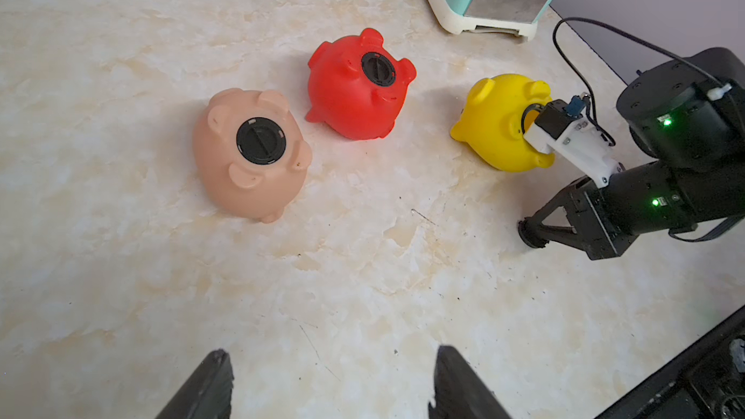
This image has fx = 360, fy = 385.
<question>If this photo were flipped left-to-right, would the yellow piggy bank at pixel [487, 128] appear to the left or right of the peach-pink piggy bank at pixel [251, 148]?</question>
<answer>left</answer>
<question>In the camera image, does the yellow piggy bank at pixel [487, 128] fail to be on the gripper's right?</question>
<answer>no</answer>
